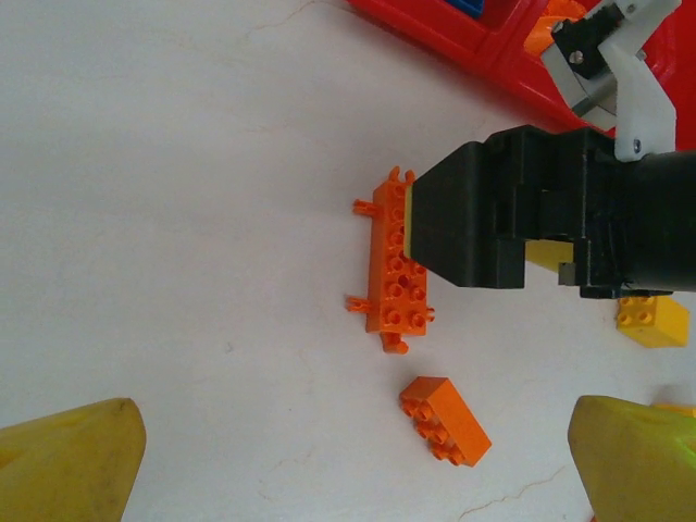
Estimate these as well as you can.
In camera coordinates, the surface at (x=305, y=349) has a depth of 24.6 centimetres.
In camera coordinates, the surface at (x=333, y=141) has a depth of 28.4 centimetres.
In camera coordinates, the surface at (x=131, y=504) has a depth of 19.7 centimetres.
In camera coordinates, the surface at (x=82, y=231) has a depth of 21.4 centimetres.
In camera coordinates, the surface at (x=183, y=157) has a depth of 24.2 centimetres.
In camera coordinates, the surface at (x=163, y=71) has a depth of 24.9 centimetres.
